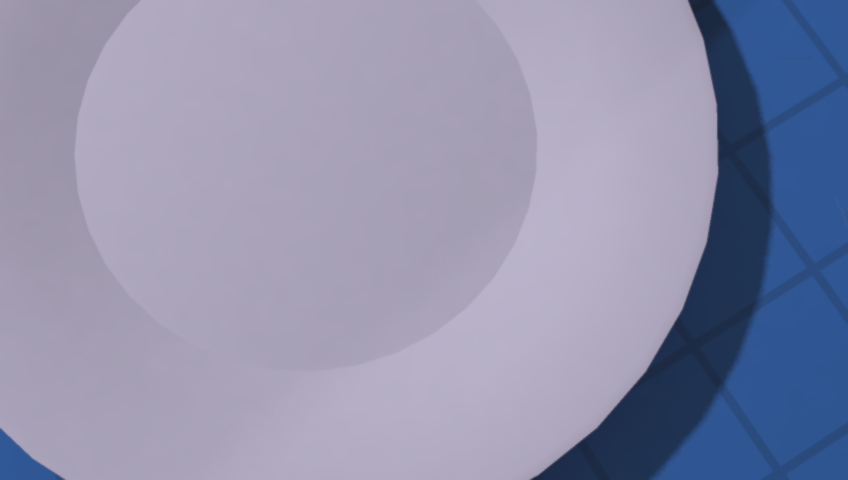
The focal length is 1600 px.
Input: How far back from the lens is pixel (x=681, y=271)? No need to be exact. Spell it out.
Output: Forty-five centimetres
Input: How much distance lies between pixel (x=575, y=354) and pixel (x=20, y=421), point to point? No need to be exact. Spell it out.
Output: Fifteen centimetres
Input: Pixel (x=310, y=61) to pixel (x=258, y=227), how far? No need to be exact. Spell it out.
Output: Five centimetres
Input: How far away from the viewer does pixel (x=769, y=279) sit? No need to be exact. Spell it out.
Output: Forty-seven centimetres
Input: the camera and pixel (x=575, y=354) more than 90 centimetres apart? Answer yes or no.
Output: No
